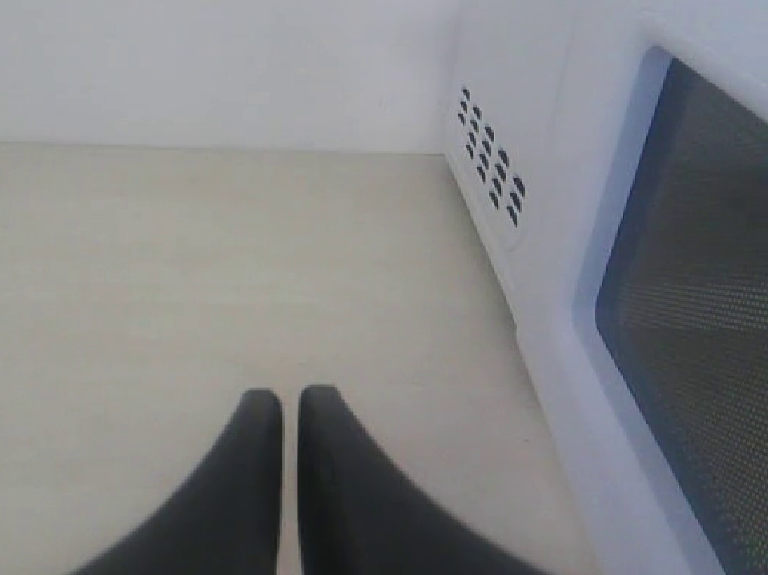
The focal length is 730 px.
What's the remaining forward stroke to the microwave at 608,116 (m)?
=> 0.200 m
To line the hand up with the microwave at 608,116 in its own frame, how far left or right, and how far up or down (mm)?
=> right by 127 mm, up by 27 mm
